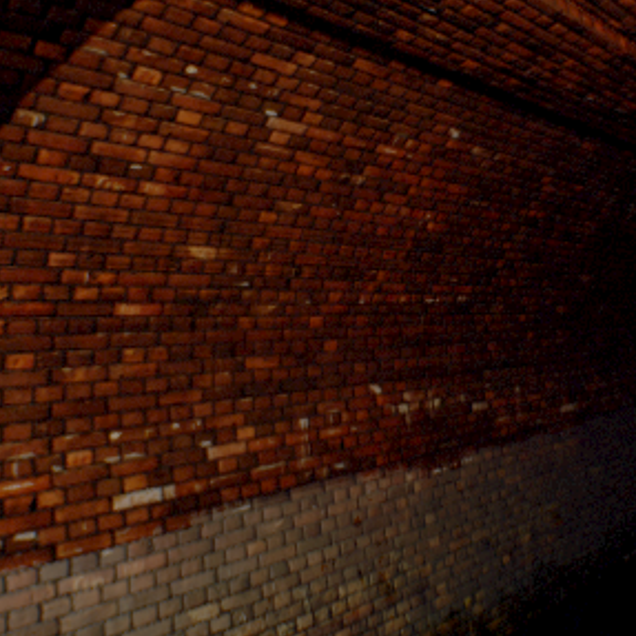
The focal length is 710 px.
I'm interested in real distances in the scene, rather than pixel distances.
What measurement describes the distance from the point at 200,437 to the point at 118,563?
844 millimetres

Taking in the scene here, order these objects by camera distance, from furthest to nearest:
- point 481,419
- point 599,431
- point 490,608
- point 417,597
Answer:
point 599,431
point 481,419
point 490,608
point 417,597

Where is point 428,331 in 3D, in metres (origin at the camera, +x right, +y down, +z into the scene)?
(1.02, 0.10, 6.26)

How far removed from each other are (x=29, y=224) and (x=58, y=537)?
1.67 m

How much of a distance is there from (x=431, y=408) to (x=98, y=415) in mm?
2929

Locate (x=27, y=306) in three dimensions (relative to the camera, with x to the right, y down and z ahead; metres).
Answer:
(-1.50, -0.08, 4.08)

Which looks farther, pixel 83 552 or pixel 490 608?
pixel 490 608

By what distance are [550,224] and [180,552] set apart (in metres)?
4.57

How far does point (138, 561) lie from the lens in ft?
14.4

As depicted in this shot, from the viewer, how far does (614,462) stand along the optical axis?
815cm

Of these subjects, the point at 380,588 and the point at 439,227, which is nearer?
the point at 380,588

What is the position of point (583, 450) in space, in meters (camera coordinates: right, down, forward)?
(3.03, 1.49, 7.75)

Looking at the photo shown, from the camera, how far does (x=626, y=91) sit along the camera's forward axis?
4.90 metres

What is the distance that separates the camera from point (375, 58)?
13.8 feet

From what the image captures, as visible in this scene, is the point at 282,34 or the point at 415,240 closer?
the point at 282,34

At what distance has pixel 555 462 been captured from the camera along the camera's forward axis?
24.1ft

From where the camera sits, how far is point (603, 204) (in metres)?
7.19

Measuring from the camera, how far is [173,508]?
4594 millimetres

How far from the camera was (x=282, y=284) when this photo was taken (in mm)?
5116

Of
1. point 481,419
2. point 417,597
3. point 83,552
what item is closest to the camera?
point 83,552

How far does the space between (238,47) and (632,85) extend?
9.54 feet

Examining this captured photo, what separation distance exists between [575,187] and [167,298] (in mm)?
4172

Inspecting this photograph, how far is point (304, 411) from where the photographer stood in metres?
5.34
